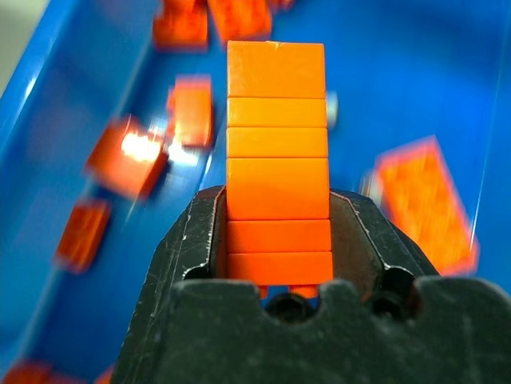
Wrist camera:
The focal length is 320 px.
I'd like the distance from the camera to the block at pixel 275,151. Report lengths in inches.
3.8
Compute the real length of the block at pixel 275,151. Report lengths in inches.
1.2
